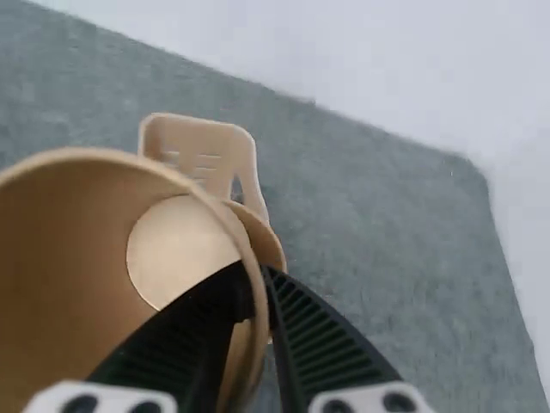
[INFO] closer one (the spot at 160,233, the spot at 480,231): the spot at 160,233
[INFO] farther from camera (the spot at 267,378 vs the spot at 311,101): the spot at 311,101
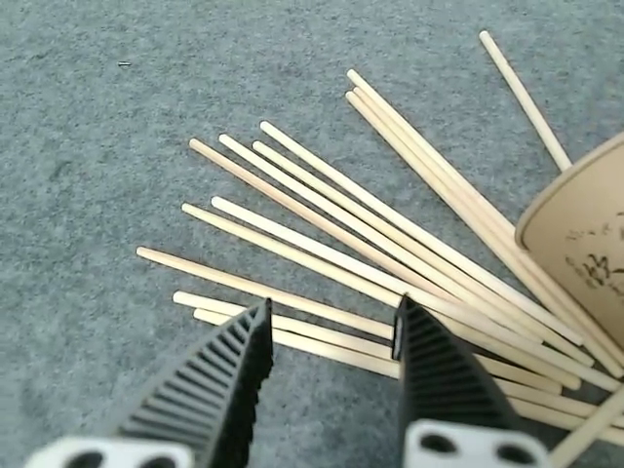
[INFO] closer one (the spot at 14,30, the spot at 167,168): the spot at 167,168
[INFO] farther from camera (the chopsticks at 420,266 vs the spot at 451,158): the spot at 451,158
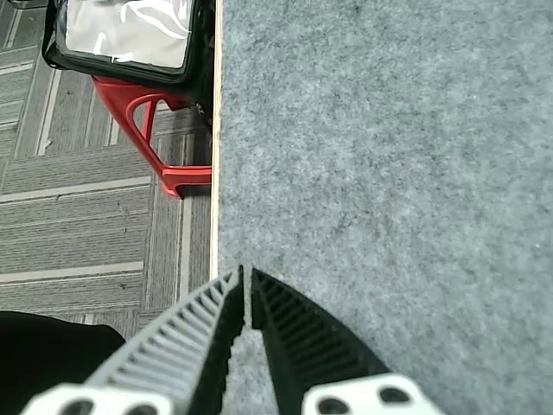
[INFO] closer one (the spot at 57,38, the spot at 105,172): the spot at 57,38
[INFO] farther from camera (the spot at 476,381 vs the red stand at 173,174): the red stand at 173,174
